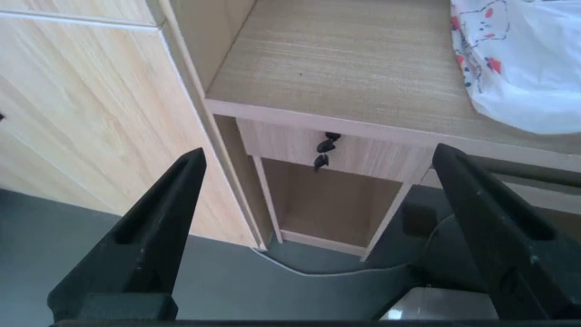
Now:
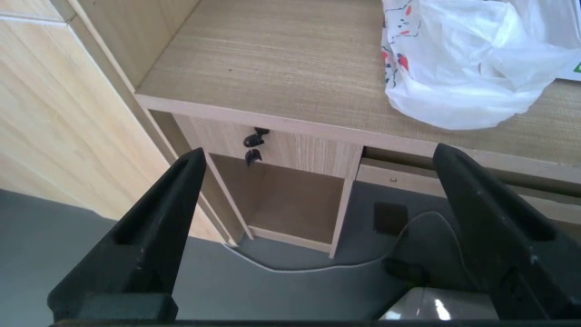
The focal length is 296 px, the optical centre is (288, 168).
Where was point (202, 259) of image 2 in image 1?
[232, 264]
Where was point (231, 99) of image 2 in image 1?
[307, 104]
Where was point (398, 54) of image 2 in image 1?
[487, 58]
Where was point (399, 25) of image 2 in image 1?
[481, 28]
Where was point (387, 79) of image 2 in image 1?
[467, 83]
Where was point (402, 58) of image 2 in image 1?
[493, 62]
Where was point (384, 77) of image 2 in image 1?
[463, 81]
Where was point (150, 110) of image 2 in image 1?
[214, 115]
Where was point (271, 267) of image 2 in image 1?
[302, 271]
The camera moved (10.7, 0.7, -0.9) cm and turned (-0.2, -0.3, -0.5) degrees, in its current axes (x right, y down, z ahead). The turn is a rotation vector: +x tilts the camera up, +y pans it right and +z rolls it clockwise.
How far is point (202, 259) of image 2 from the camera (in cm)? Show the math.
Same point in image 1: (232, 264)
Lens distortion: small
Corrected for the turn = (232, 264) rotated by (0.2, 0.3, 0.5) degrees = (233, 262)
Disparity in x = 233 - 202 = 31 px
Pixels from centre = 233 - 288 = -55 px
Depth = (focal length * move right - pixels from centre * move ahead) / disparity = (296 * 10.7 - (-55) * (-0.9)) / 31 = (3167.2 - 49.5) / 31 = 3117.7 / 31 = 100.6 cm
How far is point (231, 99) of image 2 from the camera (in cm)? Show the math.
Same point in image 1: (307, 104)
Lens distortion: small
Corrected for the turn = (307, 104) rotated by (0.2, 0.3, 0.5) degrees = (309, 103)
Disparity in x = 309 - 231 = 78 px
Pixels from centre = 309 - 288 = 21 px
Depth = (focal length * move right - pixels from centre * move ahead) / disparity = (296 * 10.7 - 21 * (-0.9)) / 78 = (3167.2 - (-18.9)) / 78 = 3186.1 / 78 = 40.8 cm
